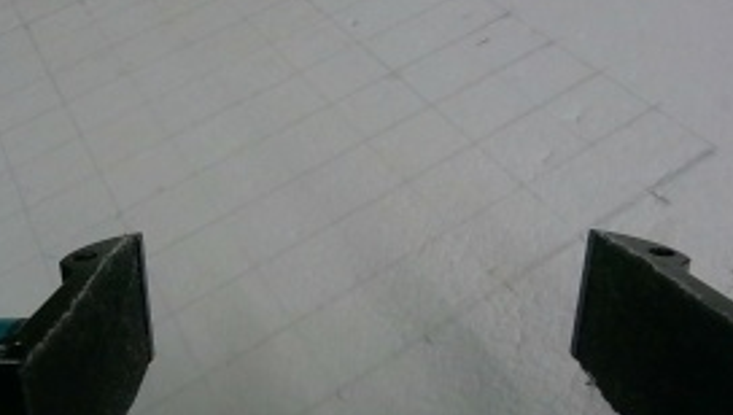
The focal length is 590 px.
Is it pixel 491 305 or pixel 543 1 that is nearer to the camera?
pixel 491 305

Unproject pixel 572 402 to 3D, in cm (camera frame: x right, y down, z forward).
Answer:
(4.2, 4.1, 12.4)

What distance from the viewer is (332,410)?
0.124 meters

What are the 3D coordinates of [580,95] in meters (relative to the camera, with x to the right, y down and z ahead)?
(0.062, -0.032, 0.181)

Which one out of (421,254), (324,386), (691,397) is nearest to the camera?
(691,397)

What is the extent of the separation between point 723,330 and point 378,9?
16.8 centimetres

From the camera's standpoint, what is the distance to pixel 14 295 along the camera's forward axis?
0.145m

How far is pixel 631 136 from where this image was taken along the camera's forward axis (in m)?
0.170

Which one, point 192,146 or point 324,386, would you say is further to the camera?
point 192,146

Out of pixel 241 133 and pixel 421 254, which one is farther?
pixel 241 133

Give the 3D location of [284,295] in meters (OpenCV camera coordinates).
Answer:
(-0.021, 0.022, 0.143)

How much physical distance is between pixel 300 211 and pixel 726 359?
106 mm

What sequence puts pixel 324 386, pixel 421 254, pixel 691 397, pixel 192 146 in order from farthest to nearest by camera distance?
pixel 192 146, pixel 421 254, pixel 324 386, pixel 691 397

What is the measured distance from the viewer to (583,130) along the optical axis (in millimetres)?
172

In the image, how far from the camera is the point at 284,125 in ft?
0.589

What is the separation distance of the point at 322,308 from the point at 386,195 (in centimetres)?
3.8

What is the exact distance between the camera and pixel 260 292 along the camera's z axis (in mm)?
143

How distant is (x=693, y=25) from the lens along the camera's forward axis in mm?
198

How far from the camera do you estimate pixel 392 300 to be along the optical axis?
0.141 metres

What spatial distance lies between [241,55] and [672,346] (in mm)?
164

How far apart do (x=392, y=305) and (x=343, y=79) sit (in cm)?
8.4

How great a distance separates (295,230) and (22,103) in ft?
0.378

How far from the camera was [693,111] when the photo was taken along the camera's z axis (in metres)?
0.175
